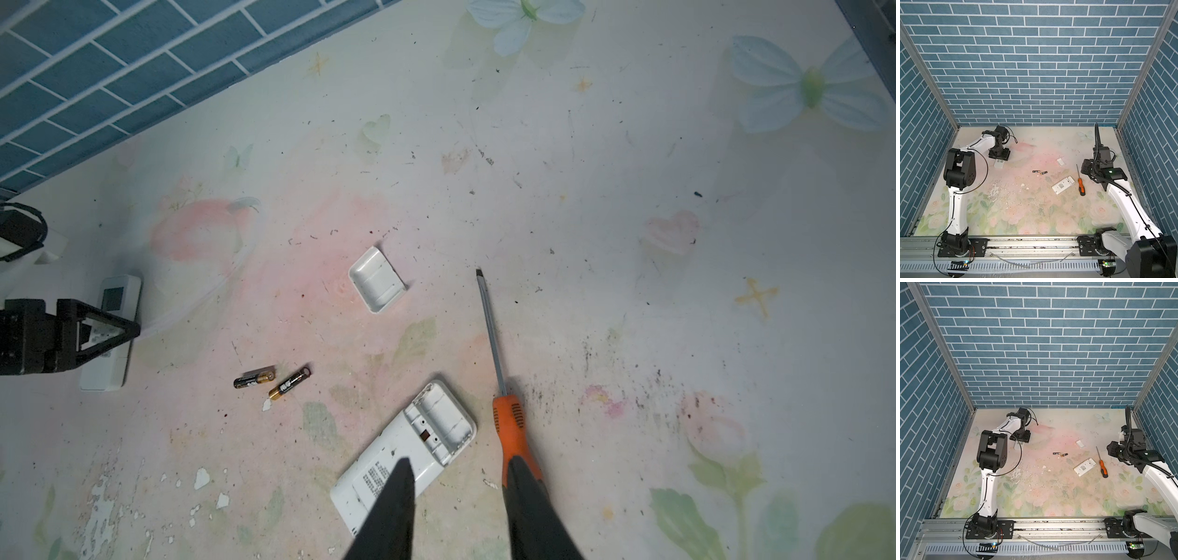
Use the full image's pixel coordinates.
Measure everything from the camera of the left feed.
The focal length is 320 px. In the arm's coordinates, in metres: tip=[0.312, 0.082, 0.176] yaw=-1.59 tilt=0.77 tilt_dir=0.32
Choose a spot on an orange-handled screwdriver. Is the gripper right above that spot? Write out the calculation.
Orange-handled screwdriver: at (509, 426)
Spot straight below the gripper: (515, 417)
Error right in the image ≈ -0.004 m
Error up in the image ≈ -0.006 m
Image right, in the arm's axes = (cos(yaw), sin(yaw)) = (cos(-1.59), sin(-1.59)) = (-0.019, -1.000)
Image up, in the arm's axes = (-sin(yaw), cos(yaw)) = (1.000, -0.019)
Move = error right × image right + error up × image up = -0.004 × (-0.019, -1.000) + (-0.006) × (1.000, -0.019) = (-0.006, 0.004) m
New position = tip + move = (0.312, 0.082) + (-0.006, 0.004) = (0.306, 0.086) m
Length of the move = √((-0.006)² + 0.004²) = 0.007 m
Lined up (within 0.02 m)? 0.007 < 0.02, so yes
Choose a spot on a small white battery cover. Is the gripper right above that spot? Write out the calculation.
Small white battery cover: at (377, 279)
Spot straight below the gripper: (515, 417)
Error right in the image ≈ -0.127 m
Error up in the image ≈ 0.114 m
Image right, in the arm's axes = (cos(yaw), sin(yaw)) = (cos(-1.59), sin(-1.59)) = (-0.019, -1.000)
Image up, in the arm's axes = (-sin(yaw), cos(yaw)) = (1.000, -0.019)
Move = error right × image right + error up × image up = -0.127 × (-0.019, -1.000) + 0.114 × (1.000, -0.019) = (0.116, 0.125) m
New position = tip + move = (0.312, 0.082) + (0.116, 0.125) = (0.428, 0.207) m
Length of the move = √(0.116² + 0.125²) = 0.171 m
Lined up (within 0.02 m)? 0.171 ≥ 0.02, so no
